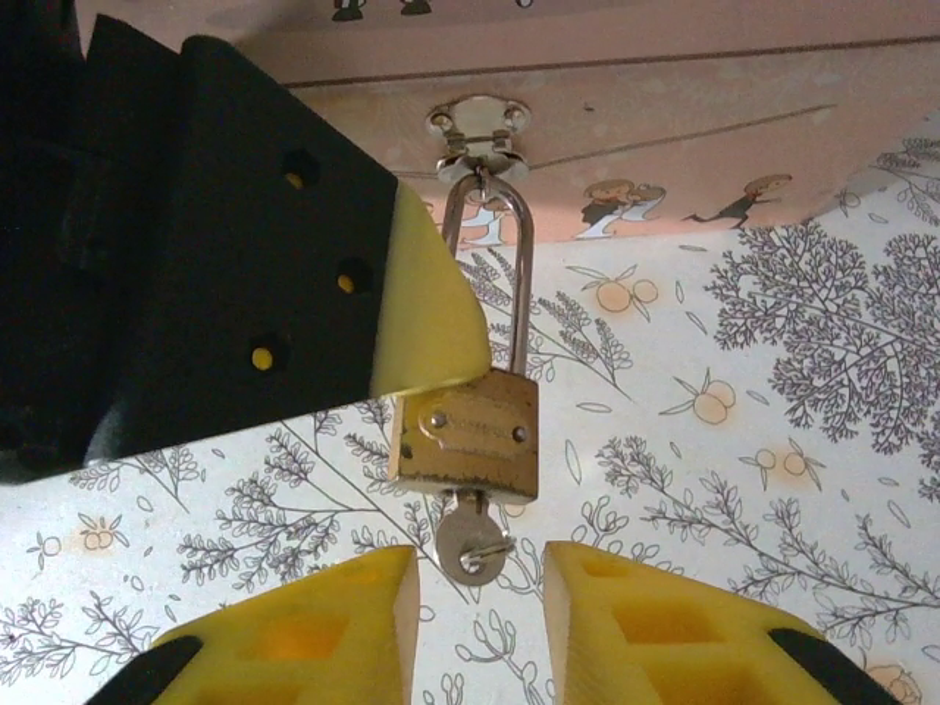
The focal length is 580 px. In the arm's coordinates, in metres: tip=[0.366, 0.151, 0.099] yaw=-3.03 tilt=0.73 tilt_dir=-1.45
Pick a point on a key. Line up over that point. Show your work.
Key: pixel (473, 542)
Spot straight below the gripper: (482, 564)
Error right in the picture: about -0.002 m
Error up in the picture: about 0.004 m
Picture right, in the arm's axes = (cos(yaw), sin(yaw)) = (cos(-3.03), sin(-3.03)) = (-0.994, -0.111)
Picture up, in the arm's axes = (-sin(yaw), cos(yaw)) = (0.111, -0.994)
Move = error right * picture right + error up * picture up = -0.002 * (-0.994, -0.111) + 0.004 * (0.111, -0.994) = (0.002, -0.004) m
New position = tip + move = (0.366, 0.151) + (0.002, -0.004) = (0.368, 0.147) m
Length of the move = sqrt(0.002^2 + (-0.004)^2) = 0.004 m
Lined up to begin with (within 0.02 m)? 0.004 < 0.02, so yes
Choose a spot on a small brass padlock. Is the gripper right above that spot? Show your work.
Small brass padlock: pixel (467, 438)
Spot straight below the gripper: (482, 564)
Error right in the picture: about -0.001 m
Error up in the picture: about 0.023 m
Picture right, in the arm's axes = (cos(yaw), sin(yaw)) = (cos(-3.03), sin(-3.03)) = (-0.994, -0.111)
Picture up, in the arm's axes = (-sin(yaw), cos(yaw)) = (0.111, -0.994)
Move = error right * picture right + error up * picture up = -0.001 * (-0.994, -0.111) + 0.023 * (0.111, -0.994) = (0.004, -0.023) m
New position = tip + move = (0.366, 0.151) + (0.004, -0.023) = (0.370, 0.128) m
Length of the move = sqrt(0.004^2 + (-0.023)^2) = 0.023 m
Lined up (within 0.02 m)? 0.023 >= 0.02, so no
